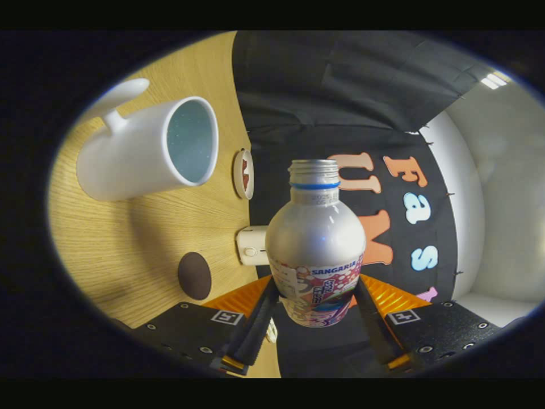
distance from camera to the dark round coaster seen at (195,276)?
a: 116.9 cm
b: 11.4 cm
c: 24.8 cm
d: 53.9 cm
c

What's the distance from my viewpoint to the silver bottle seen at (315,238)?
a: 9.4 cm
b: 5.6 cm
a

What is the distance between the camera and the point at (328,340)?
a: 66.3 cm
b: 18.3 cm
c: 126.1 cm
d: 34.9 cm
a

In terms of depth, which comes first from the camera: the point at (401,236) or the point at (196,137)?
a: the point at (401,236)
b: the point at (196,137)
b

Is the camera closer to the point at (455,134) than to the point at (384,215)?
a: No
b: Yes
a

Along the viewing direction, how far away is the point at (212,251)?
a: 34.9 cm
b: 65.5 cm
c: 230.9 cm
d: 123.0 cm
a

